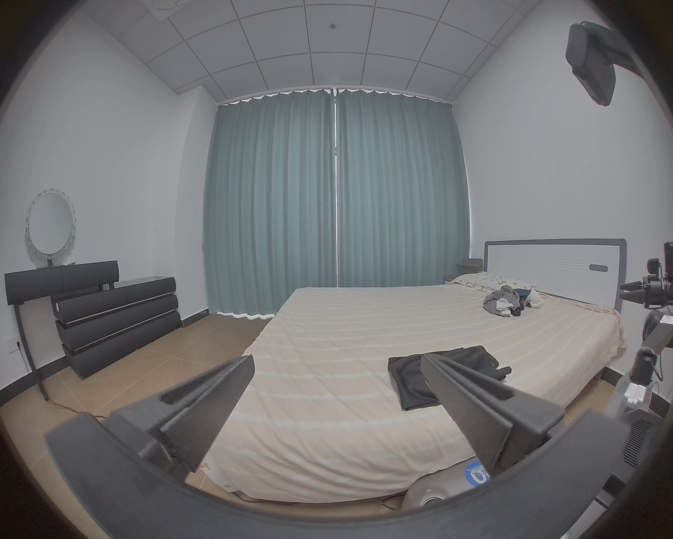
The surface at [202, 338] is how far from the surface at [459, 230]?
3.03m
need distance the surface at [397, 208] to the surface at [338, 301]
1.35m
How far apart are the surface at [264, 108] and the surface at [456, 150] in real space, point to point?
2.54m
Need depth of the surface at [456, 150] from the camera.
1.84m
ok so the surface at [202, 338] and the surface at [264, 108], which one is further away from the camera in this shot
the surface at [264, 108]
Between the surface at [338, 301] and the surface at [397, 208], which is at greater depth?
the surface at [397, 208]
Work out how far the surface at [441, 130] is from the camera's viewpoint.
1.82m
Report the depth value at the surface at [459, 230].
1.97m
